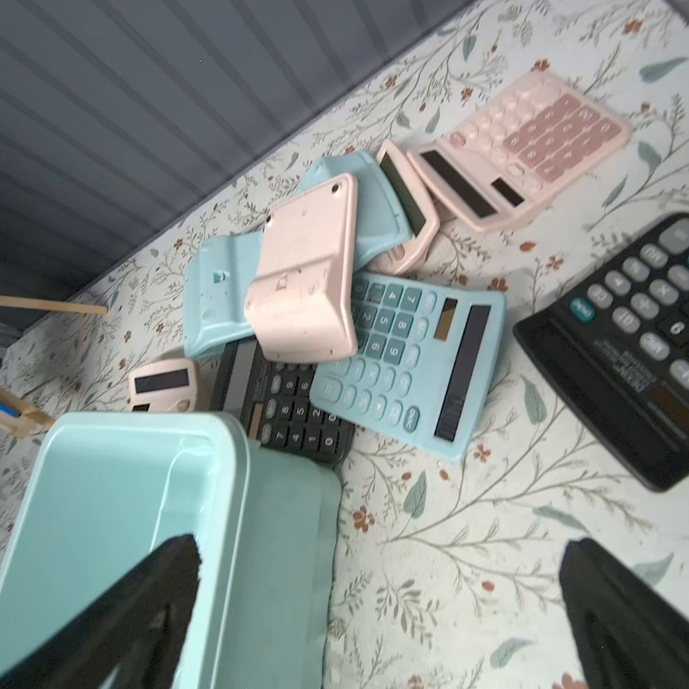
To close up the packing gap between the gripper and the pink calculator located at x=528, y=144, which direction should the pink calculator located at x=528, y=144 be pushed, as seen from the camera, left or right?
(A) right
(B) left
B
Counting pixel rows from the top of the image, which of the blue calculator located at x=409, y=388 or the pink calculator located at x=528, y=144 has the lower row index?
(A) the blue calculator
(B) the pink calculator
B
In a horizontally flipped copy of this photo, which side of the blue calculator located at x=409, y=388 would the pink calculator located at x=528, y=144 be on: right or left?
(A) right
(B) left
B
